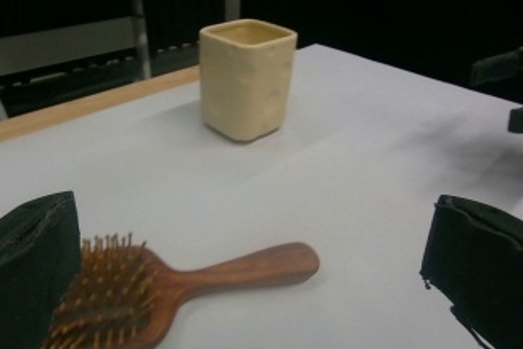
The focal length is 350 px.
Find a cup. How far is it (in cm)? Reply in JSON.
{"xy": [245, 45], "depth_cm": 33.3}
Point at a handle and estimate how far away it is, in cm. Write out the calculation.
Position in the image: (284, 264)
Endpoints: (177, 279), (318, 259)
Size in pixels = sqrt((318 - 177)^2 + (279 - 259)^2) = 142 px
True size ≈ 10.1 cm
Depth = focal length * true size / size in pixels = 350 * 10.1 / 142 = 24.9 cm
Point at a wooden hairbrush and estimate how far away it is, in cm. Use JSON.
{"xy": [127, 293], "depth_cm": 22.0}
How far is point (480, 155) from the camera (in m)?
0.394
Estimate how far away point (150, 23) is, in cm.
190.1
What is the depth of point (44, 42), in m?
1.523
